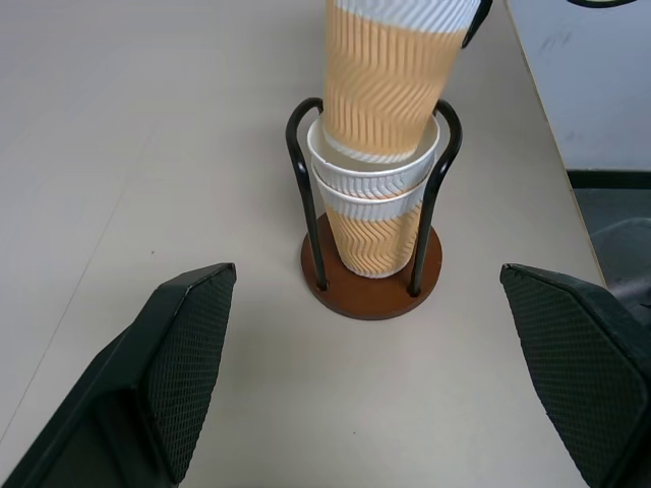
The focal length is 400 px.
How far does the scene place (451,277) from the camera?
294 millimetres

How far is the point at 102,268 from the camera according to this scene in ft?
1.074

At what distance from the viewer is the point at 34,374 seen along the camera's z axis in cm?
28.3

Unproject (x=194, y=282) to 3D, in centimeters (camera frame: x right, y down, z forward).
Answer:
(-2.6, 0.7, 8.0)

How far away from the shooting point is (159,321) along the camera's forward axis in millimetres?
68

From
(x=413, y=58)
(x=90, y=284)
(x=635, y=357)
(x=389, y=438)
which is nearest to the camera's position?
(x=635, y=357)

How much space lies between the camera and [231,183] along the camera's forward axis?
36.4cm

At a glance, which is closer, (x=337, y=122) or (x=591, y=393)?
(x=591, y=393)

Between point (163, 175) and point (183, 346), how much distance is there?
1.129ft

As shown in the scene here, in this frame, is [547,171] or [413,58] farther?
[547,171]

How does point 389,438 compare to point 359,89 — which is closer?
point 359,89

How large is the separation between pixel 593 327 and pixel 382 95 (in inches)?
4.77

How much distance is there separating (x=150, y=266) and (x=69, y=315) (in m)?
0.069

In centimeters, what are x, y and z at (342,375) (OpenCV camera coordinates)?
(1.1, 8.5, 26.2)

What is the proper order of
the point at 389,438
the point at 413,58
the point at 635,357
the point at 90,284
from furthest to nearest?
the point at 90,284
the point at 389,438
the point at 413,58
the point at 635,357

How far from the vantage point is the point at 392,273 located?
11.26 inches

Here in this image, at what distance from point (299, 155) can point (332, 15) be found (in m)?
0.066

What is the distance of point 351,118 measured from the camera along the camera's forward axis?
0.177 meters

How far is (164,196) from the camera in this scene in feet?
1.196

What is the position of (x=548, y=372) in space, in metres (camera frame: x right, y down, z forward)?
(0.046, 0.026, 0.083)

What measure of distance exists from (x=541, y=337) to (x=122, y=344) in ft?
0.271

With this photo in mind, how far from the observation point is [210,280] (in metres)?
0.087

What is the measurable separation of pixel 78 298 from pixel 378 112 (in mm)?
279
